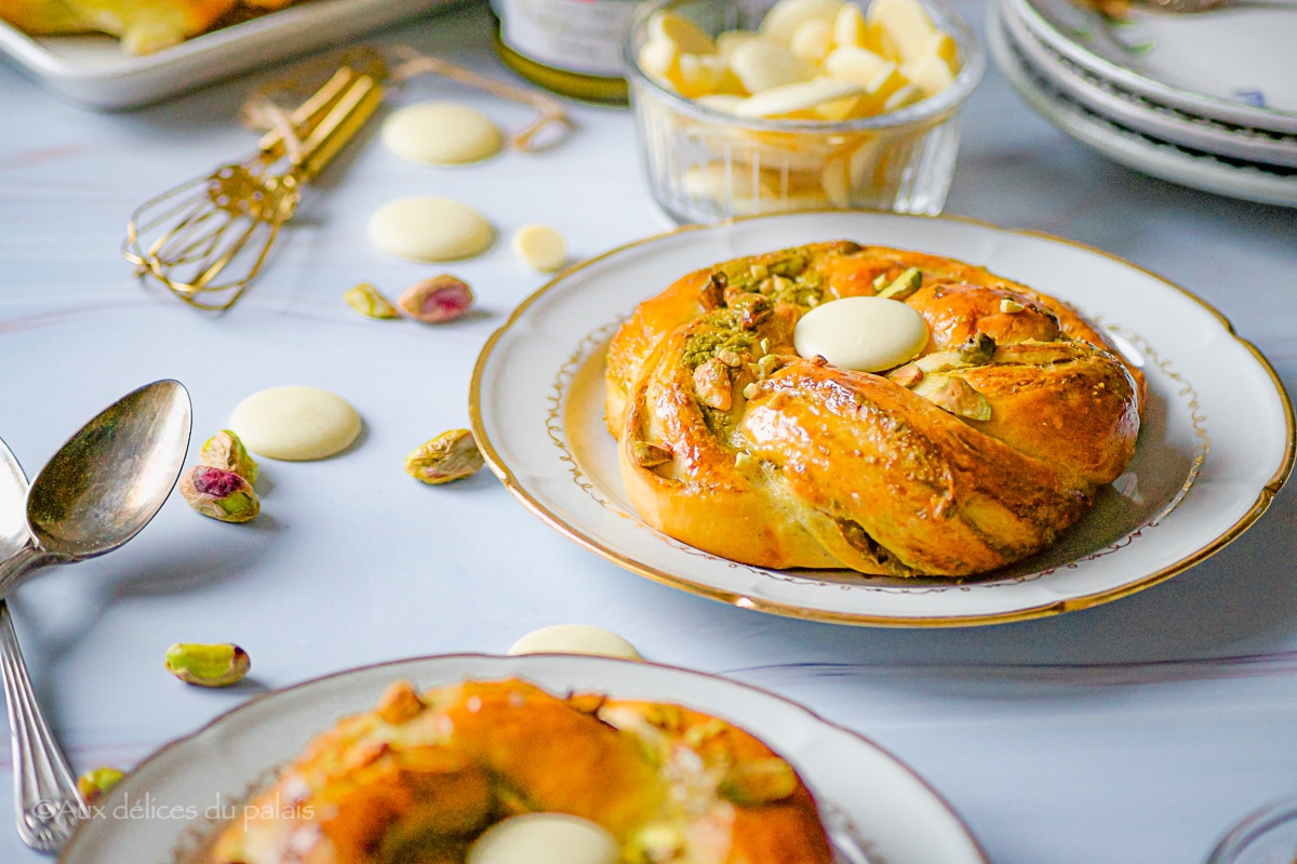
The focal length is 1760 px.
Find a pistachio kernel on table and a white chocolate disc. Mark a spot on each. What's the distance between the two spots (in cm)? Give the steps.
Pistachio kernel on table: at (208, 663), depth ≈ 38.8 cm
White chocolate disc: at (575, 642), depth ≈ 39.7 cm
Offset in the image plane ≈ 8.1 cm
Depth offset = 39.7 − 38.8 = 0.9 cm
Straight-line distance = √(offset in the image plane² + depth offset²) = √(8.1² + 0.9²) = 8.1 cm
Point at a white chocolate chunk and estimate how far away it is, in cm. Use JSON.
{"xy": [861, 333], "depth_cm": 42.8}
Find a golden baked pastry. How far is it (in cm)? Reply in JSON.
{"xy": [525, 768], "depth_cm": 31.1}
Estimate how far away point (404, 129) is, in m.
0.63
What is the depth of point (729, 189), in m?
0.54
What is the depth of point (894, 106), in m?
0.53
